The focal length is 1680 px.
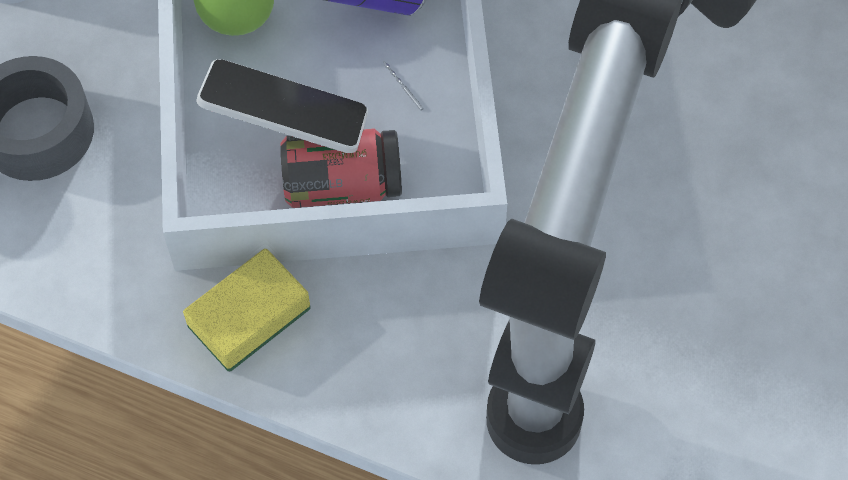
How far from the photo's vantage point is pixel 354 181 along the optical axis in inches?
58.92

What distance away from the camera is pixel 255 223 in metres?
1.456

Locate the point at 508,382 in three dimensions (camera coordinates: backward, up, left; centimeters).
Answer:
(-131.9, -11.2, -6.6)

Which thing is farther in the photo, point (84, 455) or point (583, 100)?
point (84, 455)

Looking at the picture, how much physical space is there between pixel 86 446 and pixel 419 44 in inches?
40.83

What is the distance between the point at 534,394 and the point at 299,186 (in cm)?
31.5

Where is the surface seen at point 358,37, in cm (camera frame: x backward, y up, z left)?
(-163.1, 19.7, 6.4)

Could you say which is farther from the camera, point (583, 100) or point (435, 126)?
point (435, 126)

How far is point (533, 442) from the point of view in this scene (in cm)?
140.4

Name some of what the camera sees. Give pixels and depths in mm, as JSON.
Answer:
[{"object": "sponge", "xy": [247, 309], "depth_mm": 1464}, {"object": "jar", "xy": [341, 171], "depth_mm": 1493}]

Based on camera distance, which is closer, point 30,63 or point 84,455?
point 30,63

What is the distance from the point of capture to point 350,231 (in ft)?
4.862

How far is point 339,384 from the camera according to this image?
1.467 meters

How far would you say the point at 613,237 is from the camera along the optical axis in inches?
60.30

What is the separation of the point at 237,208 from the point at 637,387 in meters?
0.399

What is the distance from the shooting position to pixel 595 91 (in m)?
1.199

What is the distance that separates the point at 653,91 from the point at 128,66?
50.6cm

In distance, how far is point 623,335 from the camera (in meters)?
1.487
